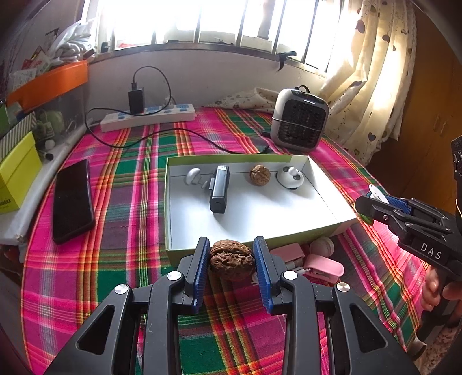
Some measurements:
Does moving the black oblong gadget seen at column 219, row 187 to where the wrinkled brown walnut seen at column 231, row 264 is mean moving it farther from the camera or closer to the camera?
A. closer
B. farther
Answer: A.
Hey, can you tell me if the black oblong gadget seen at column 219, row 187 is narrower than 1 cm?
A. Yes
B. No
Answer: B.
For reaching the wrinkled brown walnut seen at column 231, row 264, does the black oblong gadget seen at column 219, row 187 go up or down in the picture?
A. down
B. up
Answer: A.
